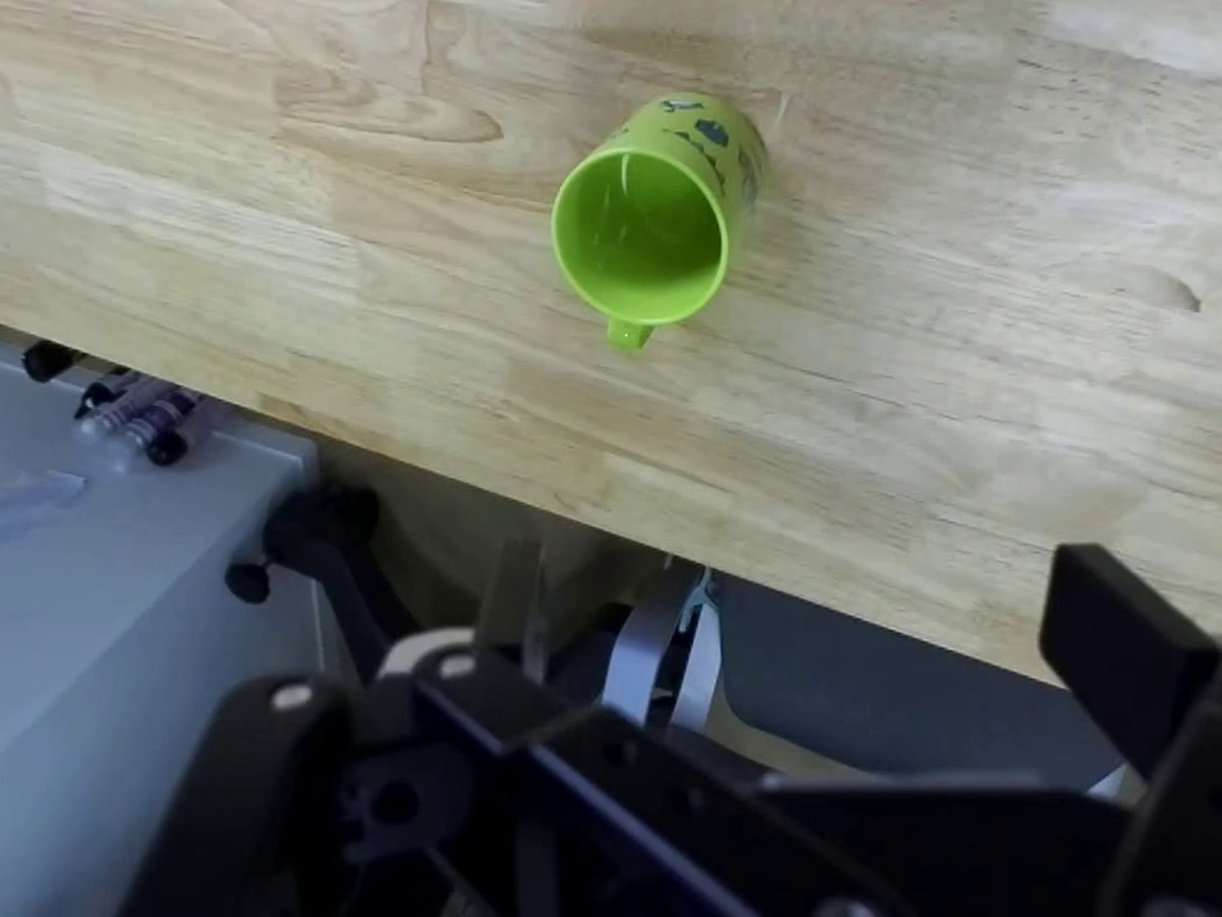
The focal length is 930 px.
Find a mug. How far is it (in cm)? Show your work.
Position in the image: (642, 241)
Edges: (577, 293), (759, 130)
Apparent span = sqrt((759 - 577)^2 + (293 - 130)^2) = 244 px
Physical span ≈ 12.5 cm
Distance = focal length * physical span / apparent span = 930 * 12.5 / 244 = 47.6 cm
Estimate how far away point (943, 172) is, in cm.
46.1
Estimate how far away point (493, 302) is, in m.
0.589
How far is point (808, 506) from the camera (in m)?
0.606
